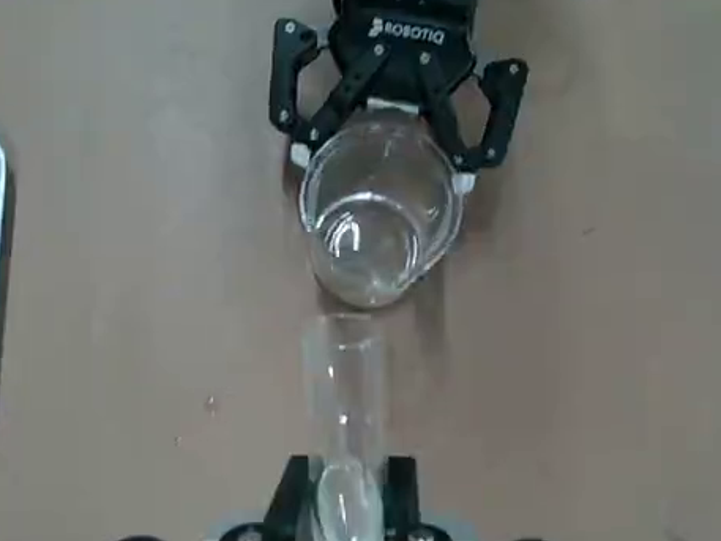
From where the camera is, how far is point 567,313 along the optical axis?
0.40 metres

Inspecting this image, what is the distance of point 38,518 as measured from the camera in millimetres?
334

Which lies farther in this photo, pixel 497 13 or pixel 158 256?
pixel 497 13

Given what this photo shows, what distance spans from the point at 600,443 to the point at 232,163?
11.59 inches

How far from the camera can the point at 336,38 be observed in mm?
344

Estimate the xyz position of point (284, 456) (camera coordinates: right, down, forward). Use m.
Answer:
(-0.044, 0.109, 0.357)

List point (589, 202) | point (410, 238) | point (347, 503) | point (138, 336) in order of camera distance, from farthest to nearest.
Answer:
point (589, 202)
point (138, 336)
point (410, 238)
point (347, 503)

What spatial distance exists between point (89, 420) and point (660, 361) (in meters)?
0.36

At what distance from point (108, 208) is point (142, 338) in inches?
3.24

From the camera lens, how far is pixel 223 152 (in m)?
0.39

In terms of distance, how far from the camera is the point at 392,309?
1.259ft

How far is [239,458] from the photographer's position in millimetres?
353

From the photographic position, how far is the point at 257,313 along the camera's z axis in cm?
37.3

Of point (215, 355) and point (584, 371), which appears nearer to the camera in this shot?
point (215, 355)

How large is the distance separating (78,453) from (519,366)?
26.6cm

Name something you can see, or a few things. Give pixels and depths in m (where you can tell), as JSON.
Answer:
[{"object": "beaker", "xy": [379, 213]}, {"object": "test tube", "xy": [346, 423], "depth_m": 0.143}]

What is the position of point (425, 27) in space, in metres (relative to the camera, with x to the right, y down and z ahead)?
(0.035, -0.132, 0.334)

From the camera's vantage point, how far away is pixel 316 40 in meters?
0.35
